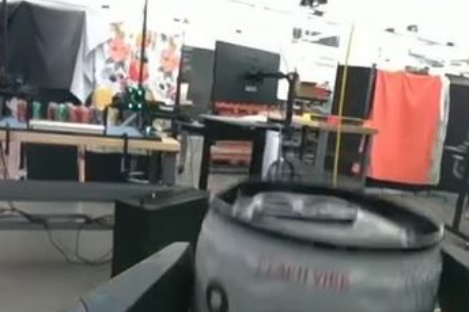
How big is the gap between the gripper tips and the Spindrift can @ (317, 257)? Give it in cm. 3.6 cm.
